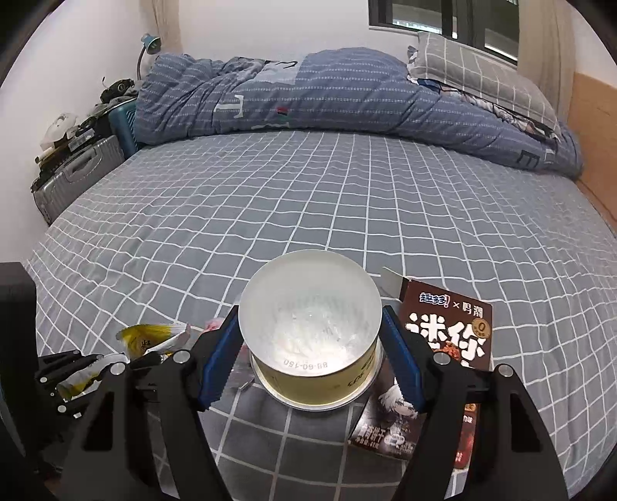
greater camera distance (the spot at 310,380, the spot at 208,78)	The spot at 208,78
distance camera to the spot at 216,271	28 centimetres
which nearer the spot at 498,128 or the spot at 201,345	The spot at 201,345
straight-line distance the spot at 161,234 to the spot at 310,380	37 centimetres
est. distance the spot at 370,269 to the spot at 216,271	19 centimetres
